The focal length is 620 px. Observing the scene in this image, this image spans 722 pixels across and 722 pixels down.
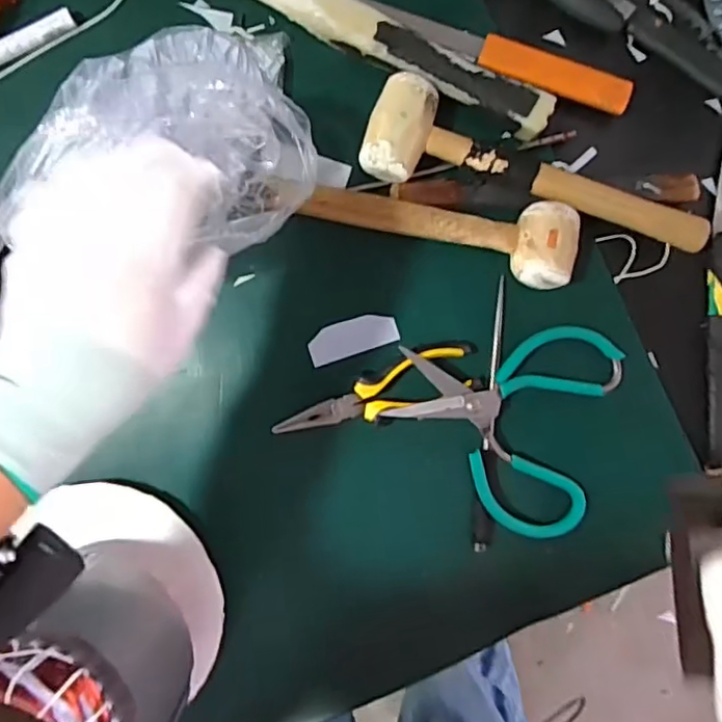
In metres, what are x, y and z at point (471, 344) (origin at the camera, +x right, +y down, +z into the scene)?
(0.084, -0.014, 0.487)

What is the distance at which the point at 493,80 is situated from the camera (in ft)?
1.504

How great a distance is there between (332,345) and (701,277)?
0.961 ft

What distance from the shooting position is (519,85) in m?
0.460

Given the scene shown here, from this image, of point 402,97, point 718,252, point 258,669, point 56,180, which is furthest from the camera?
point 258,669

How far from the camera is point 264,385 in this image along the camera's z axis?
0.498 metres

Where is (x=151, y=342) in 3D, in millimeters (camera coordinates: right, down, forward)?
(-97, -9, 282)

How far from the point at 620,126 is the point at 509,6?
13.1 centimetres

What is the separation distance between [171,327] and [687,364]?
40.9 cm

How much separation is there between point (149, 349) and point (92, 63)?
27.0 centimetres

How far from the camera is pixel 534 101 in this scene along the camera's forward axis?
46.1 cm

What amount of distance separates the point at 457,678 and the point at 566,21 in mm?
695

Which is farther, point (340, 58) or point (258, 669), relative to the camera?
point (258, 669)

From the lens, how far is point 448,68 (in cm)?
45.4

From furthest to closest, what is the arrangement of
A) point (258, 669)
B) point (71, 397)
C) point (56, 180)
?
point (258, 669)
point (56, 180)
point (71, 397)

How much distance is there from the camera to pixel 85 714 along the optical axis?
0.337 meters

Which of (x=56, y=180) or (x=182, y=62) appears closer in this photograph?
(x=56, y=180)

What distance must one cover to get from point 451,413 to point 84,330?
27.9 centimetres

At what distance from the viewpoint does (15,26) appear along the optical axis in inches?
18.40

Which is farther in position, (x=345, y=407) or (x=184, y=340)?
(x=345, y=407)

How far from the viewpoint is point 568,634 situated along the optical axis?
1351mm

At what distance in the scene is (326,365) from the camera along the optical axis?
0.489 meters

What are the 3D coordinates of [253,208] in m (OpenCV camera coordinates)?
(-0.078, -0.111, 0.439)
